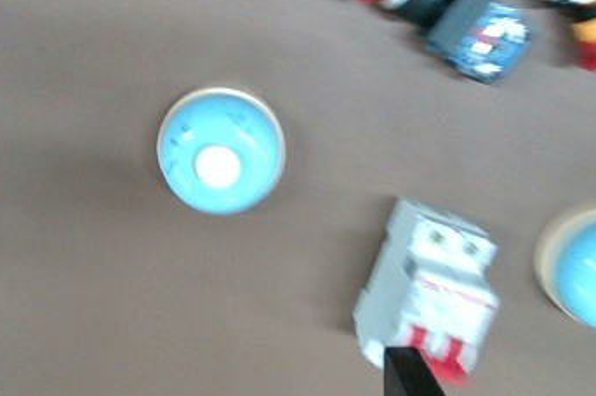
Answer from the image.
Operator: What's the horizontal offset of the white breaker located at column 426, row 283 from the tool tip in this view (cm)? A rough figure will do. Tell me briefly.
Robot: Probably 10 centimetres to the right.
Operator: how much further does the gripper need to advance to be level with the white breaker located at column 426, row 283
Answer in cm. A rough figure will do. Tell me briefly.
Robot: Roughly 13 centimetres ahead of the tips.
